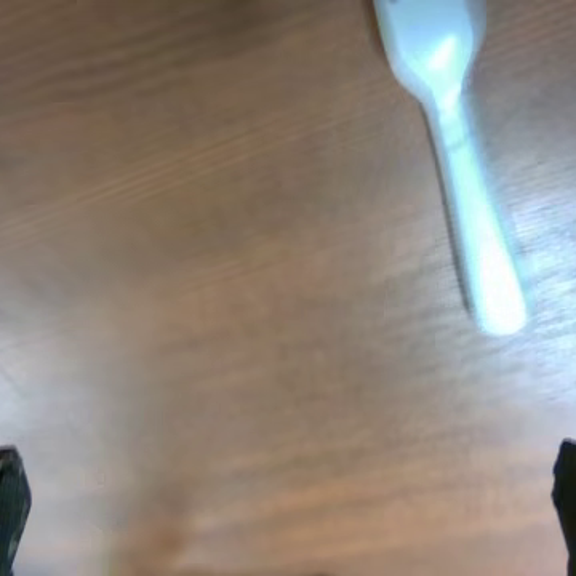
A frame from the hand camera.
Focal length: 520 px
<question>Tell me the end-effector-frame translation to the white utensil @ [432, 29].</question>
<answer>right: 0.046 m, up: 0.077 m, forward: 0.101 m</answer>
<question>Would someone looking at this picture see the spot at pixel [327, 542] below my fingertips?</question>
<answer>yes</answer>
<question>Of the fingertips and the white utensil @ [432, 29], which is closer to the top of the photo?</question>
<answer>the white utensil @ [432, 29]</answer>
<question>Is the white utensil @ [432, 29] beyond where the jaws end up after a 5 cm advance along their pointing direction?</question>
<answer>yes</answer>
